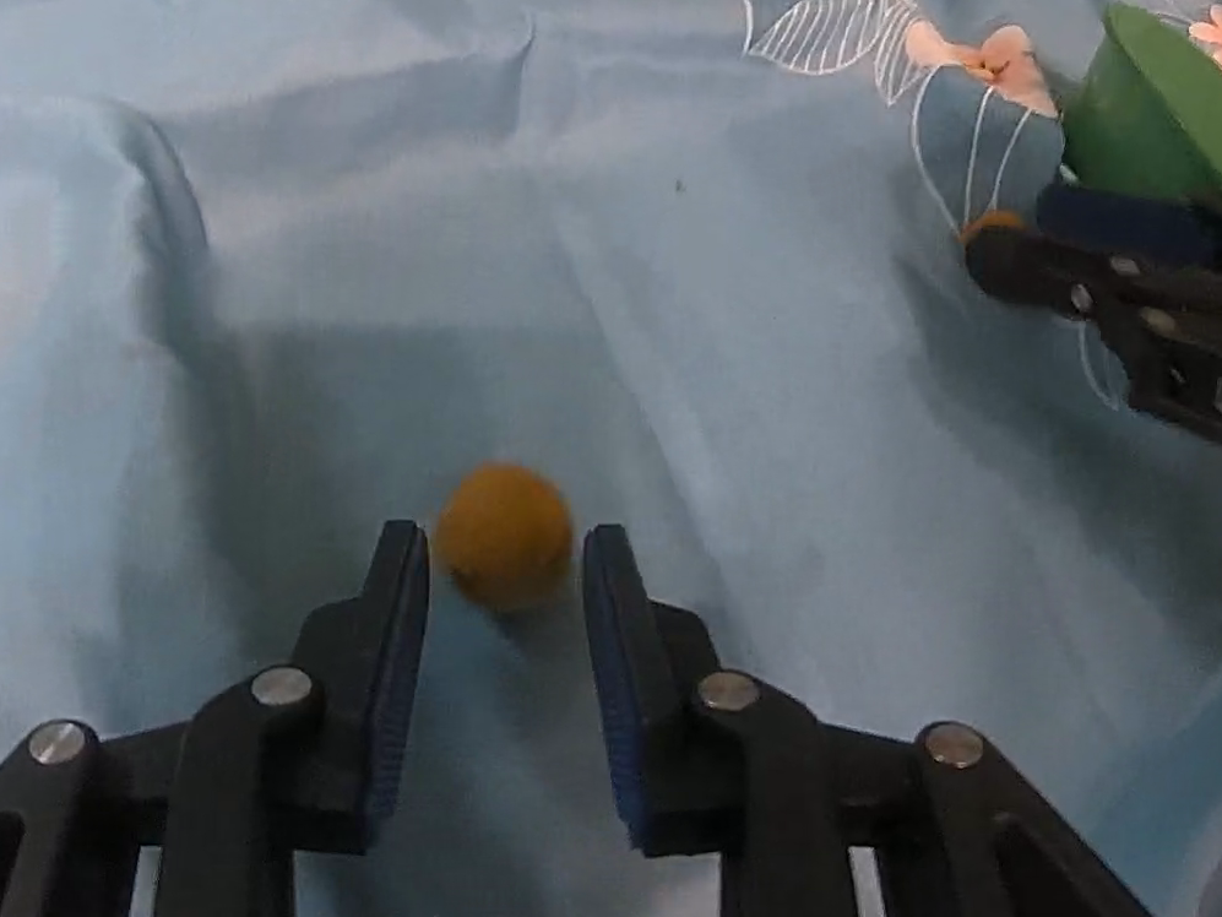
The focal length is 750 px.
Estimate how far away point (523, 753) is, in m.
0.12
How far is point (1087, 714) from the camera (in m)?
0.13
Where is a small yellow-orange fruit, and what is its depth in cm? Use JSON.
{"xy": [501, 538], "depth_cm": 11.2}
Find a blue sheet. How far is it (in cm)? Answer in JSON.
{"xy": [283, 107], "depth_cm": 17.3}
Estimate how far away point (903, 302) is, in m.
0.20
